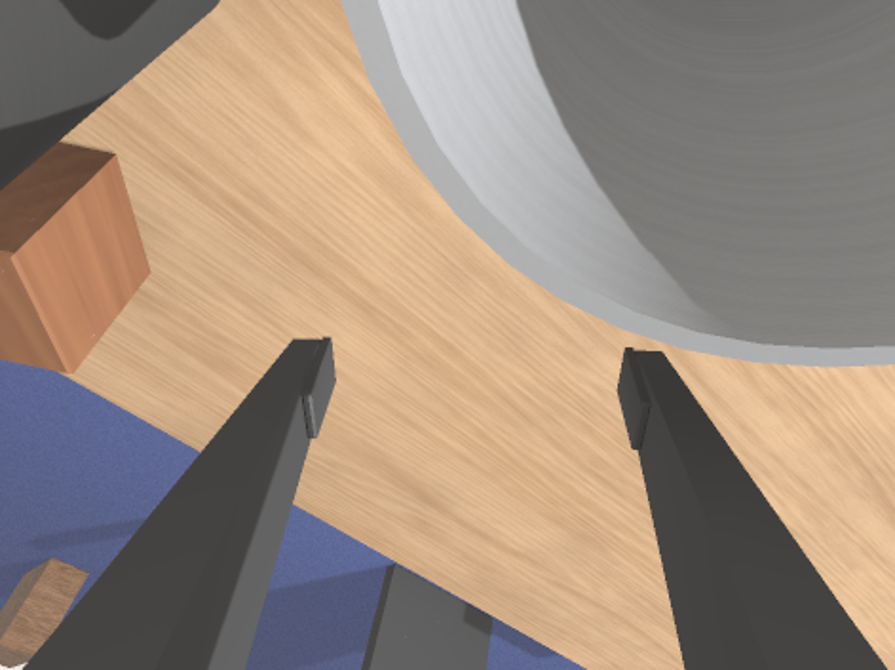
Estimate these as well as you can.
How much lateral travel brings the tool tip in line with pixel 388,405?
3.4 centimeters left.
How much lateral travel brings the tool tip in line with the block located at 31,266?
10.4 centimeters left.
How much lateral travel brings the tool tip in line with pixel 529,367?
1.5 centimeters right.
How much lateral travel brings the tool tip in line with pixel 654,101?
2.5 centimeters right.
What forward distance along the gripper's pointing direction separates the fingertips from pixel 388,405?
9.7 centimeters.
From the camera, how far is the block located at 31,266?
15.1 centimeters.
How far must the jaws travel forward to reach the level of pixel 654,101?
0.8 centimeters.
